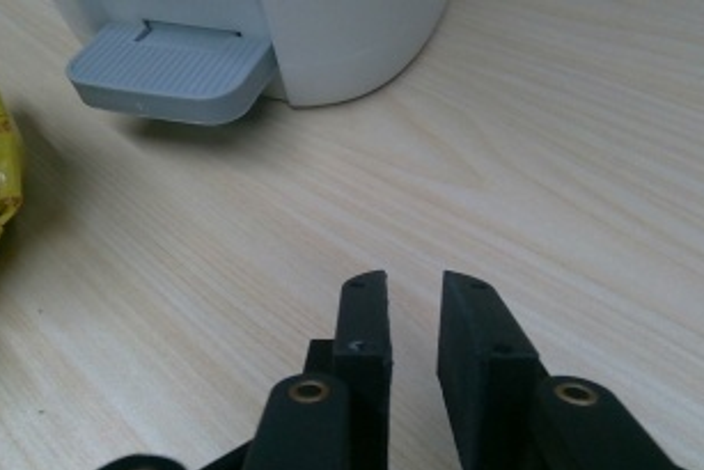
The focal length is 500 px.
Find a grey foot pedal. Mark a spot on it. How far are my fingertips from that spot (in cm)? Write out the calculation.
Where the fingertips would meet: pixel (403, 304), depth ≈ 11.2 cm
Grey foot pedal: pixel (166, 72), depth ≈ 16.9 cm
Ahead = object depth - fingertip depth = 16.9 - 11.2 = 5.7 cm
Right of the fingertips ≈ -7.6 cm
Down from the fingertips ≈ -7.6 cm
Total distance = √(ahead² + right² + down²) = √(5.7² + (-7.6)² + (-7.6)²) = 12.2 cm
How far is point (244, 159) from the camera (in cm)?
18.8
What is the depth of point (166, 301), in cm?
15.6
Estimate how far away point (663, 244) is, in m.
0.159
